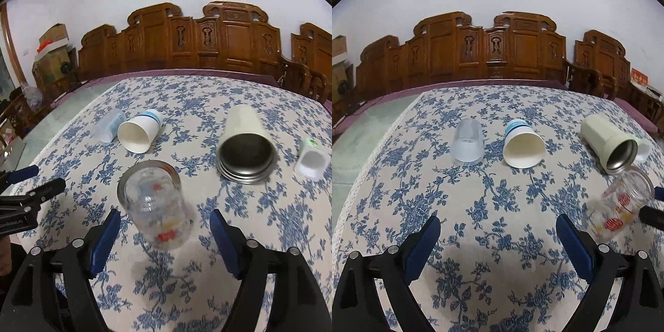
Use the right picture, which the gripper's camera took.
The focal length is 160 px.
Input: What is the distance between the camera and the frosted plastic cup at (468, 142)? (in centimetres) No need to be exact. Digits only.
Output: 26
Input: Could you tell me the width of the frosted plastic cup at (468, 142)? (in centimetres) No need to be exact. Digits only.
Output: 5
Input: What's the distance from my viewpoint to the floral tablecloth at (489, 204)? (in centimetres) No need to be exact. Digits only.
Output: 23
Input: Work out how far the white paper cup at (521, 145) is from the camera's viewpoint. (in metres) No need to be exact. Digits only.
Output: 0.25
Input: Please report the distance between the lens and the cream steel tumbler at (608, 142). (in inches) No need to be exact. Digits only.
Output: 9
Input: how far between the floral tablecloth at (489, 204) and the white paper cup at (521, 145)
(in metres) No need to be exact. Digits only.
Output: 0.11
